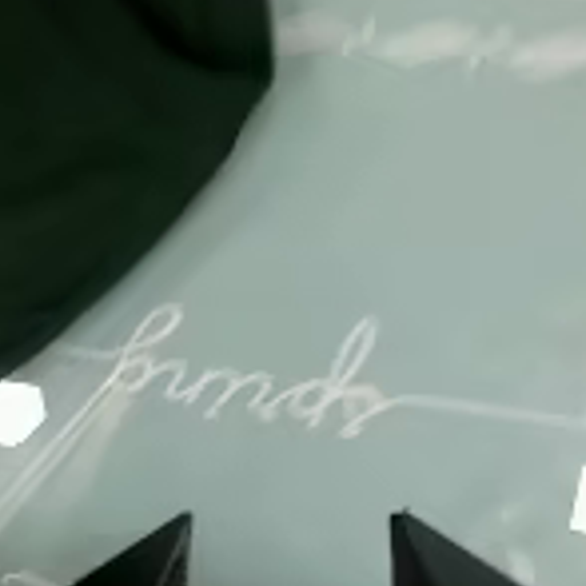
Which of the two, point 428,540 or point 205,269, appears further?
point 205,269

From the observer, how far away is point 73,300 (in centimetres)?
31.4

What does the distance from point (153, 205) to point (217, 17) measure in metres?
0.06

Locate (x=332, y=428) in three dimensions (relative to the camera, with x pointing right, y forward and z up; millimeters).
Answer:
(14, 318, -48)

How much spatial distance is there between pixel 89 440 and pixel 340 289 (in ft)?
0.39

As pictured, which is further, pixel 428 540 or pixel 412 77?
pixel 412 77

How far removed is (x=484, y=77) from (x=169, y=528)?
0.17 metres

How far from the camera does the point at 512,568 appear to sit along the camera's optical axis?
31.9 centimetres

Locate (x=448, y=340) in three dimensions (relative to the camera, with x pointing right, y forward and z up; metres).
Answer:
(0.051, 0.300, -0.016)

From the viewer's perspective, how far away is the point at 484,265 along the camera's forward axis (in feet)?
0.96

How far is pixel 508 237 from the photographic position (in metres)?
0.29

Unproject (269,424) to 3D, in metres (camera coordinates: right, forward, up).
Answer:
(-0.009, 0.324, -0.047)

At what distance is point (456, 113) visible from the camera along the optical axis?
282 millimetres

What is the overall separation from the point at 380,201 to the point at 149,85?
80 mm

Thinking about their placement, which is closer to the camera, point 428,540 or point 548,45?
point 428,540

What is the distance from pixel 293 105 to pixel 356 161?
0.03 meters

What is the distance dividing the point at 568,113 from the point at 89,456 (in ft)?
0.69

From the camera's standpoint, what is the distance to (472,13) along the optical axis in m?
0.27

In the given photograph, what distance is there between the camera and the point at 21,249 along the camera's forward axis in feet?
0.97

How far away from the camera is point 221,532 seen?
0.34 metres

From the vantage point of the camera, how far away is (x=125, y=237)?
0.30 meters
